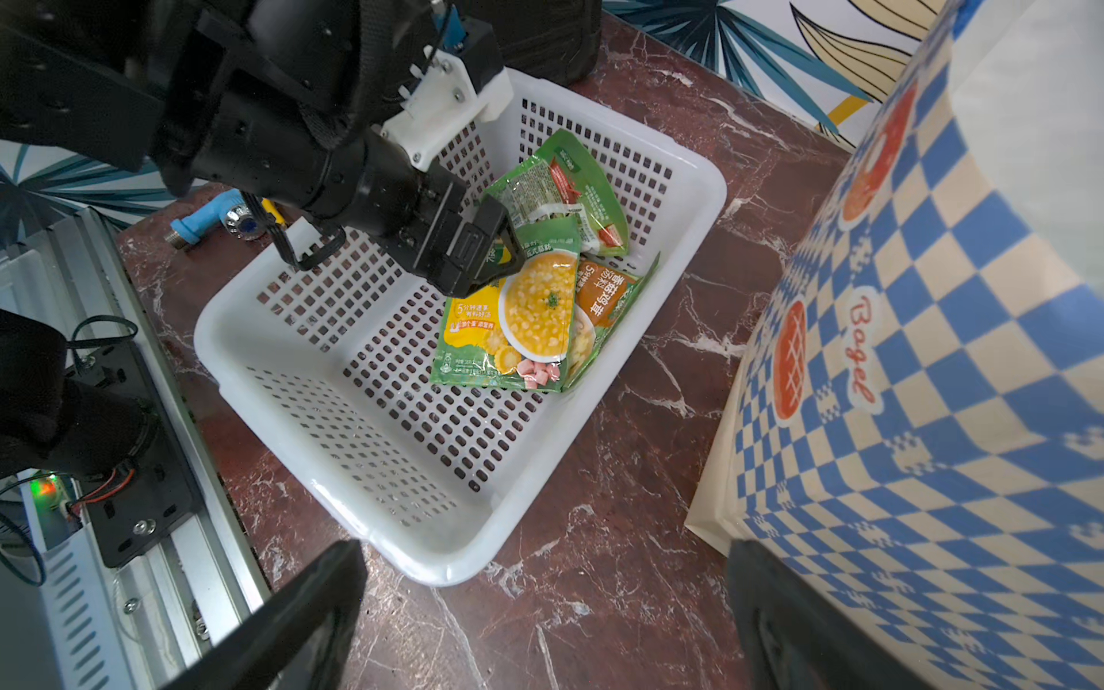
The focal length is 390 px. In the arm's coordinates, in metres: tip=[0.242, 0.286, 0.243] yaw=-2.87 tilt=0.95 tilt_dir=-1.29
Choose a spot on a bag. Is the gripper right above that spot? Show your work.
Bag: at (926, 387)
Spot straight below the gripper: (548, 561)
Error right in the picture ≈ 0.101 m
Error up in the picture ≈ 0.037 m
Picture right, in the arm's axes = (cos(yaw), sin(yaw)) = (cos(-2.87), sin(-2.87)) = (-0.963, -0.268)
Picture up, in the arm's axes = (-sin(yaw), cos(yaw)) = (0.268, -0.963)
Move = error right × picture right + error up × picture up = 0.101 × (-0.963, -0.268) + 0.037 × (0.268, -0.963) = (-0.087, -0.063) m
Target = tip + move = (0.242, 0.286) + (-0.087, -0.063) = (0.155, 0.223) m
Length of the move = √((-0.087)² + (-0.063)²) = 0.107 m
Lined up (within 0.02 m)? 0.107 ≥ 0.02, so no
